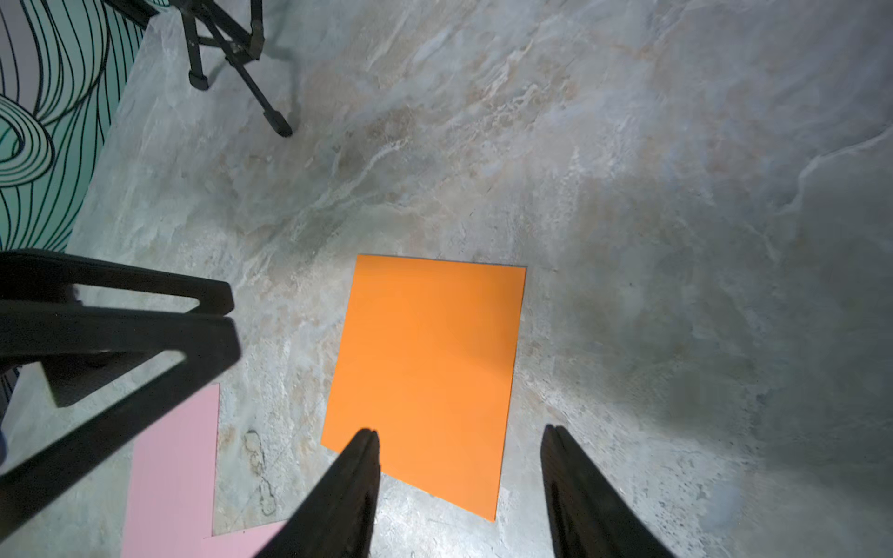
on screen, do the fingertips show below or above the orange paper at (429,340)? In the camera image, the fingertips are below the orange paper at (429,340).
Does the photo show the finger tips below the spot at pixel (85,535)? No.
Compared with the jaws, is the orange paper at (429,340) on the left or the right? Left.
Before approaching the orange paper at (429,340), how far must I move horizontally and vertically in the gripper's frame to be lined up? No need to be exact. It's 2 centimeters left and 3 centimeters down.
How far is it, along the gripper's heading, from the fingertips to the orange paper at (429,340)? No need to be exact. 9 centimeters ahead.
